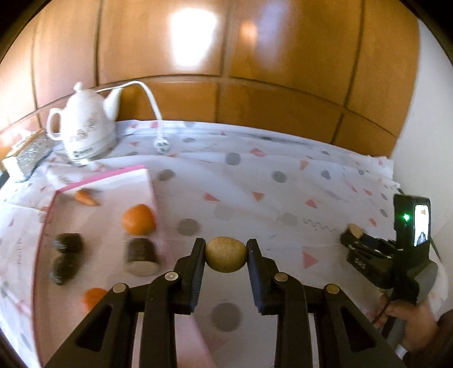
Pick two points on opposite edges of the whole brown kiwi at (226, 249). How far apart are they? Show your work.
True size ≈ 2.4 cm
Edges: (226, 236), (226, 273)
Size in the image = 273 − 236 = 37 px
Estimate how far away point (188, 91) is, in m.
0.39
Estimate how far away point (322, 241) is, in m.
0.23
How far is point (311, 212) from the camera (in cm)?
27.7
